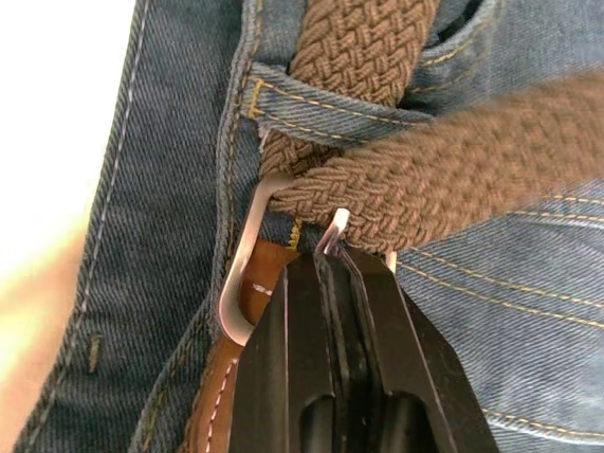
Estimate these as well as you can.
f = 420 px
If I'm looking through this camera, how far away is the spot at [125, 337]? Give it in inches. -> approximately 4 inches
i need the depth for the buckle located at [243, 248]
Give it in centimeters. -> approximately 10 centimeters
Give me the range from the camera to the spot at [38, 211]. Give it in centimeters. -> approximately 10 centimeters
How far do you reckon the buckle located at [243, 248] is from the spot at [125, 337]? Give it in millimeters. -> approximately 36 millimeters
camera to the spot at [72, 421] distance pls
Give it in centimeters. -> approximately 9 centimeters
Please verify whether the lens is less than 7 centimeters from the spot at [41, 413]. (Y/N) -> N
